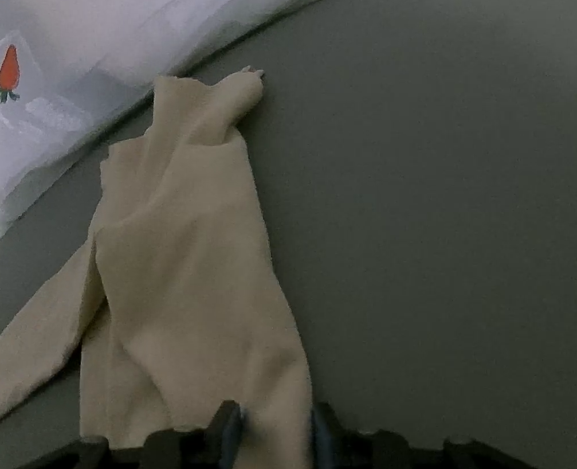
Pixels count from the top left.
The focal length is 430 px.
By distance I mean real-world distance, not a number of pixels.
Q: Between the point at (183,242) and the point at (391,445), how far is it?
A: 0.152 metres.
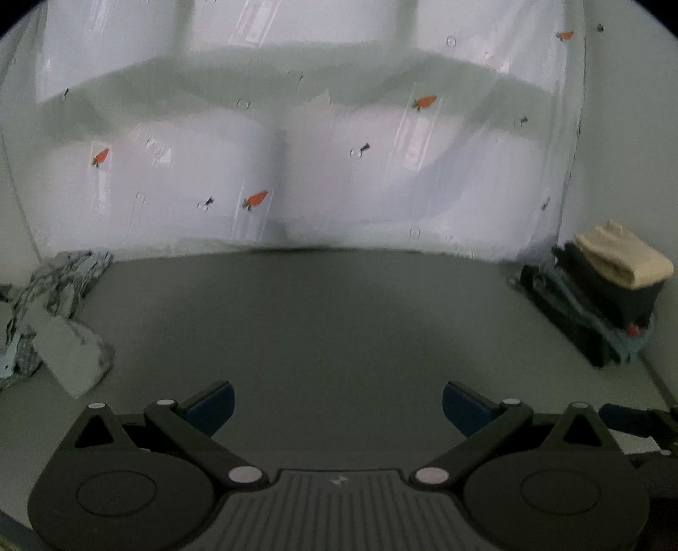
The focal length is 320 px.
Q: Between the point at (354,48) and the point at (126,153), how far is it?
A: 0.627 metres.
